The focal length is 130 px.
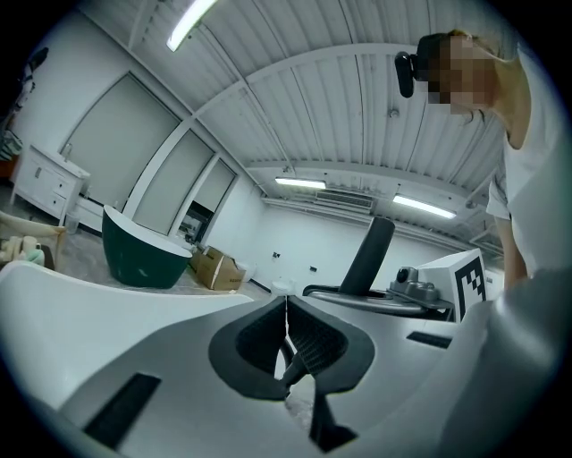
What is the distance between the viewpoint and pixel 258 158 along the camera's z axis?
298.8 centimetres

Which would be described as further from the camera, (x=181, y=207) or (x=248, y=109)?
(x=181, y=207)

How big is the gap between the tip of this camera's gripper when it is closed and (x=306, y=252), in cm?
348.1

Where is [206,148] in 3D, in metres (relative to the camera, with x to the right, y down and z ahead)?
(-1.749, -1.817, 2.504)

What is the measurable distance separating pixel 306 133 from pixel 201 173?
7.544 ft

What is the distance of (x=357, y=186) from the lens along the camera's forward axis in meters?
2.53

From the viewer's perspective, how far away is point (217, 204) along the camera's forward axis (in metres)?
3.23

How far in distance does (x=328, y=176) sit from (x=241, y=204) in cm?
239.3

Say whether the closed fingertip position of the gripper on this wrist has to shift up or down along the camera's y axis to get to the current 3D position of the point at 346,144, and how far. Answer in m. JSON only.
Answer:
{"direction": "up", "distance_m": 1.357}

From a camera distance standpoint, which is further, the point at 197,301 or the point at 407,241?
the point at 407,241

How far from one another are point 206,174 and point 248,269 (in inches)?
99.56

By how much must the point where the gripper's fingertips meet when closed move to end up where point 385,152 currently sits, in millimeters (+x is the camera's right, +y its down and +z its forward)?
(1468, -1180, 1441)

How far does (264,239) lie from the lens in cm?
415.0

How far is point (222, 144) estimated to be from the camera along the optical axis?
8.211ft

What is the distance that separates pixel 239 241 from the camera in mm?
3869

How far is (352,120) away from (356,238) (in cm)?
255.2

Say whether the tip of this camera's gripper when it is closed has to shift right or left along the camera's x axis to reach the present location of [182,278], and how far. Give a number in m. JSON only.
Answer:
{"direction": "left", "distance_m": 1.742}

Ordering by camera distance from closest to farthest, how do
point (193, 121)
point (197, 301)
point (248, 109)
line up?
point (197, 301), point (248, 109), point (193, 121)

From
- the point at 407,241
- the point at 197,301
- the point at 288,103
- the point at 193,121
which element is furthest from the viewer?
the point at 407,241

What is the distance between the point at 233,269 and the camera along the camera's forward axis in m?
2.46

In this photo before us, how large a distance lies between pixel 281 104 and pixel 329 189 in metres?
1.85

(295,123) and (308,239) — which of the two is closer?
(295,123)

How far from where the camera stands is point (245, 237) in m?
4.07

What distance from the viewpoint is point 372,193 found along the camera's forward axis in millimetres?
2378

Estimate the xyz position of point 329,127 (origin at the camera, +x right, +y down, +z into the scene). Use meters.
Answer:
(0.634, -1.459, 1.614)

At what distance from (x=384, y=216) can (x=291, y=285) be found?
2927 millimetres

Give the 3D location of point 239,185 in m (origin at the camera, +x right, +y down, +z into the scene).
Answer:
(-1.225, -1.183, 3.469)
